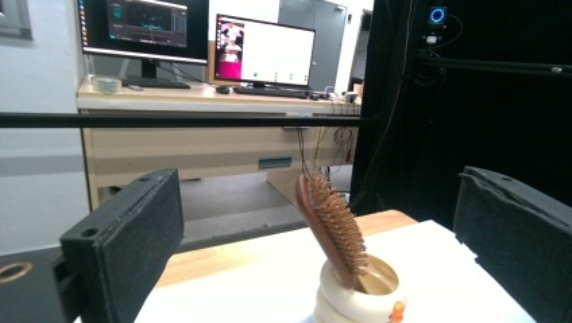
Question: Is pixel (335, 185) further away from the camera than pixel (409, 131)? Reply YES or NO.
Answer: YES

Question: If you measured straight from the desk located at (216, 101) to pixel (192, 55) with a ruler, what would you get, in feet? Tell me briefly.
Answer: Just about 1.5 feet.

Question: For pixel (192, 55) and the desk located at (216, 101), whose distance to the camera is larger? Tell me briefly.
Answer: Pixel (192, 55), by depth.

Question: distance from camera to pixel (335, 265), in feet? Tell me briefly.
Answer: Around 1.0 feet.

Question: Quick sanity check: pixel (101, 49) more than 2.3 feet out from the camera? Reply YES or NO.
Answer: YES

